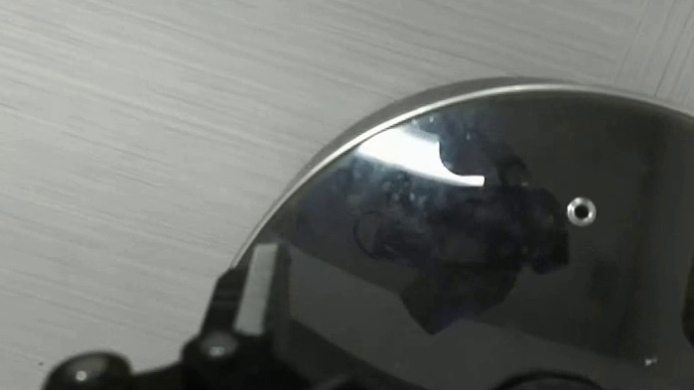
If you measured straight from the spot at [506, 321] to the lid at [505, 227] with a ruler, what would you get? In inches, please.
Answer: 1.3in.
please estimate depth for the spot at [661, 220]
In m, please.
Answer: 0.240m.
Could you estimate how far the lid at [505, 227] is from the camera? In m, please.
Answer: 0.242m.
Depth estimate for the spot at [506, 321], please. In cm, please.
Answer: 24.6cm.
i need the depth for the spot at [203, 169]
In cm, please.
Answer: 36.3cm.
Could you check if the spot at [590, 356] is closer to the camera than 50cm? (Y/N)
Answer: Y.
